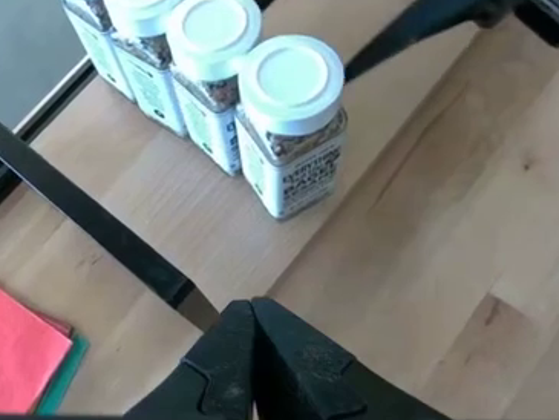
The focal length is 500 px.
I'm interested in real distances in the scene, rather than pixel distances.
The distance of point (x=481, y=336) from point (x=134, y=60) is about 26.3 centimeters.
The depth of point (x=198, y=305) is 16.1 centimeters.
Point (x=186, y=213) is at a depth of 30.8 centimeters.
The camera is separated from point (x=359, y=318) by 32.7 centimeters.
Of point (x=134, y=60) and point (x=176, y=359), the more distant from the viewpoint is point (x=176, y=359).
Seen from the camera, point (x=103, y=48) lies at a depth of 29.5 centimeters.
